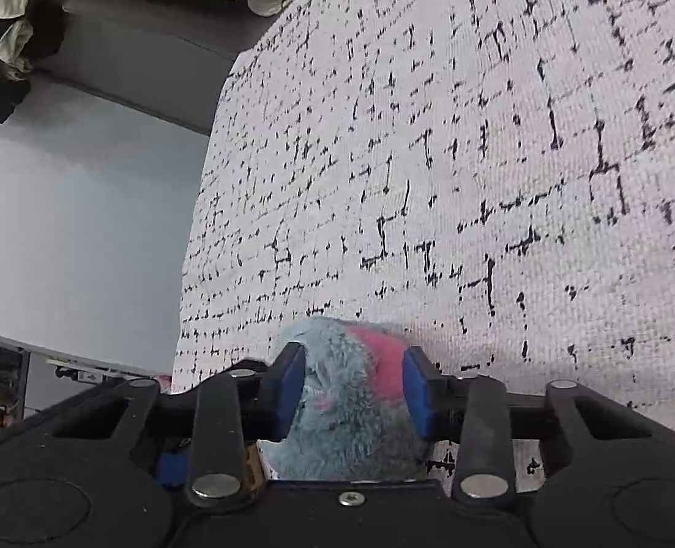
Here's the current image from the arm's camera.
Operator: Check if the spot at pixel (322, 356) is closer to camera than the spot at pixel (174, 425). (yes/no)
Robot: No
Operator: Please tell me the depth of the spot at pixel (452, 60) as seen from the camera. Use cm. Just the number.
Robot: 23.6
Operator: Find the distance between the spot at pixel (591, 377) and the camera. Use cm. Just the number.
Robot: 13.6
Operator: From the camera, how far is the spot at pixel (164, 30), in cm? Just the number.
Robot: 67.3
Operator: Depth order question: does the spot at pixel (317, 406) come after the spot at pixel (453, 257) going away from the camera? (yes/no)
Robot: No
